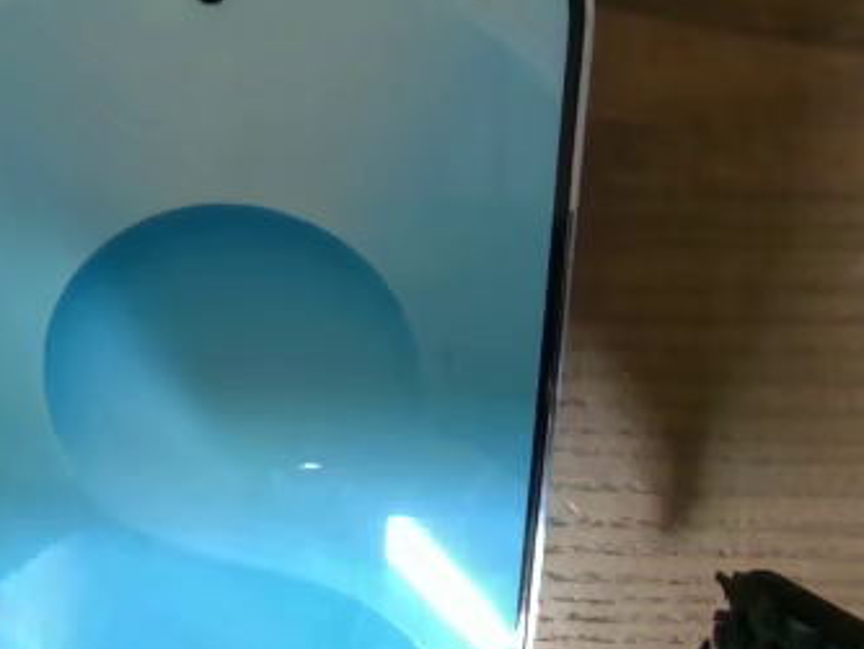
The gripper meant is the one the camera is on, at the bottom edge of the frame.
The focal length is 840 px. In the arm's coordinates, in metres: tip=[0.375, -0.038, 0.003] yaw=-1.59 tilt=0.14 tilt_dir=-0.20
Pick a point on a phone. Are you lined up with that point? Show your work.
Phone: at (221, 117)
Spot straight below the gripper: (303, 597)
Error right in the picture ≈ -0.009 m
Error up in the picture ≈ 0.055 m
Picture right, in the arm's axes = (cos(yaw), sin(yaw)) = (cos(-1.59), sin(-1.59)) = (-0.019, -1.000)
Picture up, in the arm's axes = (-sin(yaw), cos(yaw)) = (1.000, -0.019)
Move = error right · picture right + error up · picture up = -0.009 · (-0.019, -1.000) + 0.055 · (1.000, -0.019) = (0.055, 0.008) m
Target = tip + move = (0.375, -0.038) + (0.055, 0.008) = (0.430, -0.030) m
Distance to move = √(0.055² + 0.008²) = 0.056 m
Lined up (within 0.02 m)? 0.056 ≥ 0.02, so no
